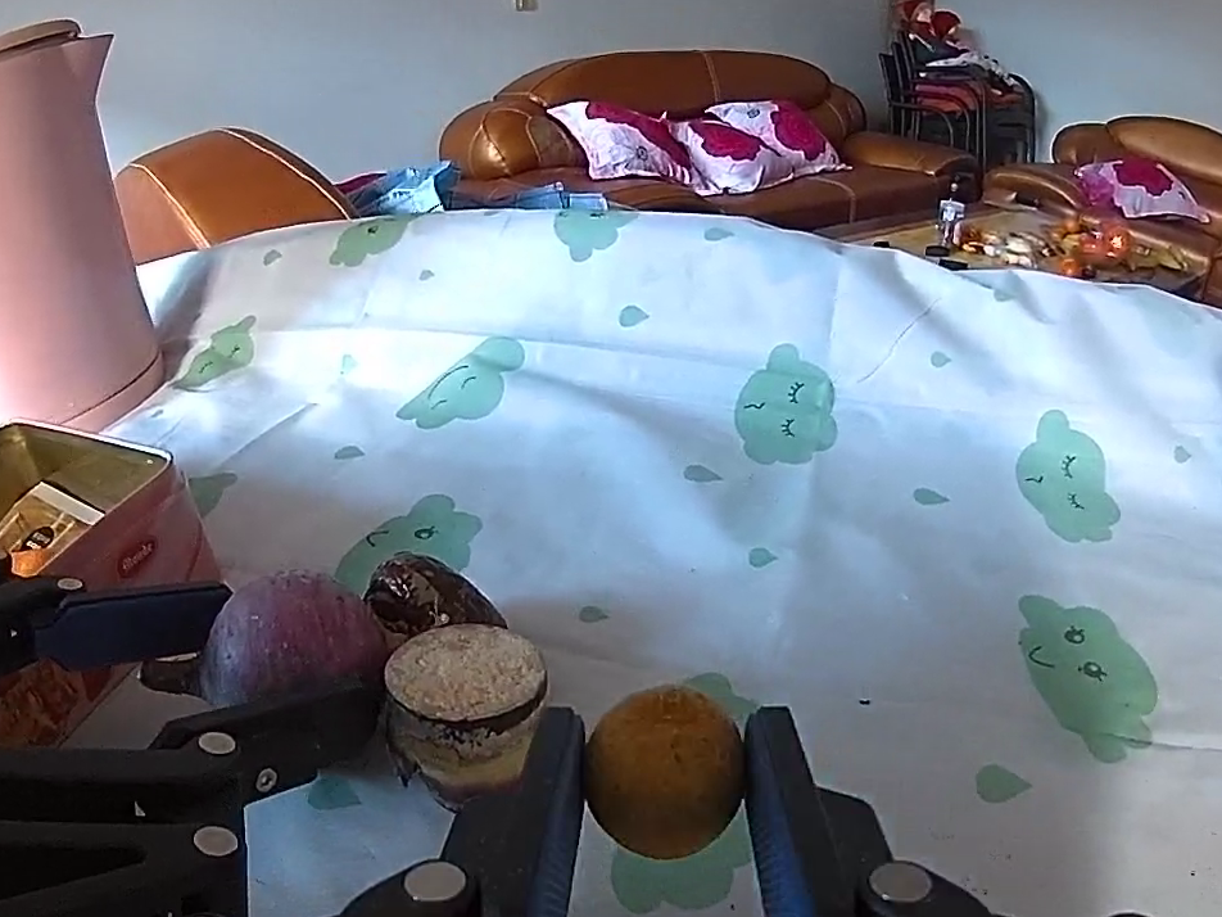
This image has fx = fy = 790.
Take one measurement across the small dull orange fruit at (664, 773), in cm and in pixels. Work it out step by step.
True span ≈ 2.6 cm
Endpoints: (664, 685), (664, 861)
Span in the image = 861 − 685 = 176 px
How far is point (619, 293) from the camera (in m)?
0.362
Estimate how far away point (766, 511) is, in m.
0.269
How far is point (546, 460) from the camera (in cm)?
30.2
